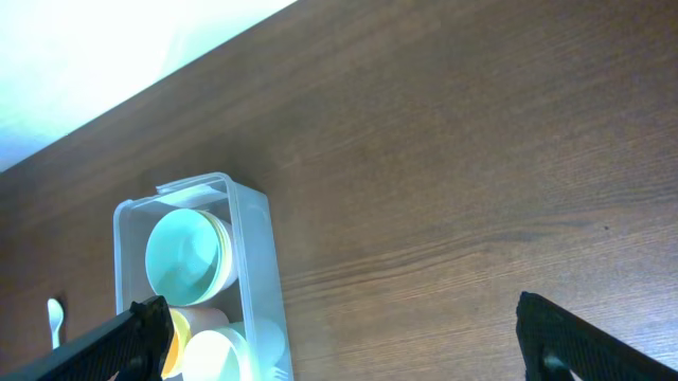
(1) Order point 372,201 and point 551,249 by distance to the camera: which is closest?
Solution: Point 551,249 is the nearer one.
(2) Give me the range from the camera to point 590,206. I need it in mm. A rough figure will do.
Solution: Point 590,206 sits about 342 mm away.
(3) 900 mm — is point 152,203 closer than that to the camera?
Solution: yes
